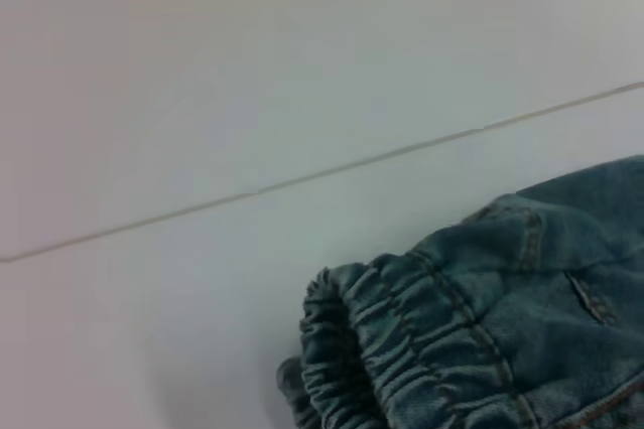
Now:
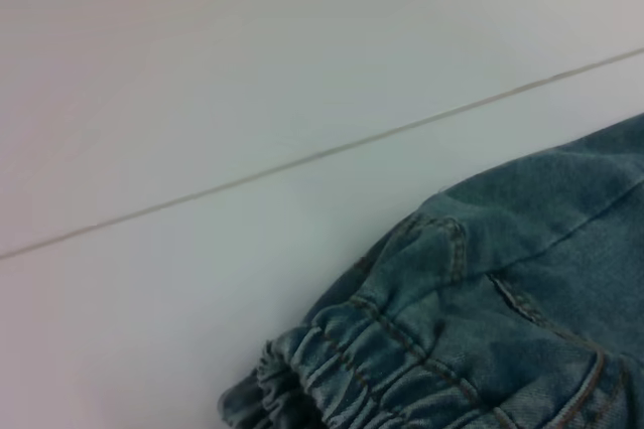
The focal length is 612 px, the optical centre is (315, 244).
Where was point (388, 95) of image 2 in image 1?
[467, 84]
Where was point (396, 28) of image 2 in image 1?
[476, 18]
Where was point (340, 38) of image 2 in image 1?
[417, 26]
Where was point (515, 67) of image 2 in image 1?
[601, 60]
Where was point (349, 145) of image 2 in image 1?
[425, 133]
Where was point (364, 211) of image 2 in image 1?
[440, 200]
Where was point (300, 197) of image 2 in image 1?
[374, 183]
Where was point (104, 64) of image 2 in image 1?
[182, 47]
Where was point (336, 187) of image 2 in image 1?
[411, 174]
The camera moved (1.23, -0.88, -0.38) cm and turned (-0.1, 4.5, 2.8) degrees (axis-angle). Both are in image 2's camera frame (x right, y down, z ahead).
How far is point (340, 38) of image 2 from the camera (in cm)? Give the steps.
In image 1: (417, 26)
Lens distortion: small
Without the rotation = (417, 26) rotated by (0.1, -4.5, -2.8) degrees = (358, 23)
Parallax in x = 358 - 340 = 18 px
Pixels from centre = 358 - 315 = 43 px
Depth = (focal length * move right - pixels from centre * move ahead) / parallax = (612 * 1.23 - 43 * (-0.38)) / 18 = (752.76 - (-16.34)) / 18 = 769.1 / 18 = 42.7 cm
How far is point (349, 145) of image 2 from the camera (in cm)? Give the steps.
In image 1: (425, 133)
Lens distortion: small
Without the rotation = (425, 133) rotated by (0.1, -4.5, -2.8) degrees = (371, 129)
Parallax in x = 371 - 349 = 22 px
Pixels from centre = 371 - 315 = 56 px
Depth = (focal length * move right - pixels from centre * move ahead) / parallax = (612 * 1.23 - 56 * (-0.38)) / 22 = (752.76 - (-21.28)) / 22 = 774.04 / 22 = 35.2 cm
